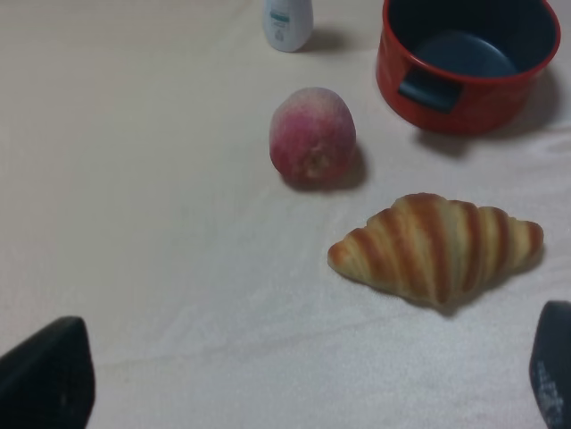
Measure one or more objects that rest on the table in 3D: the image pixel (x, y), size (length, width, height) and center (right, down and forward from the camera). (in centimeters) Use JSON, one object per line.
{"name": "croissant", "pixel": [431, 248], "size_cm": [14.6, 7.0, 4.7], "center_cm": [10.7, 2.7, 38.2]}
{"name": "pink peach", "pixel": [312, 134], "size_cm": [6.4, 5.3, 6.6], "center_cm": [1.9, -5.5, 42.1]}

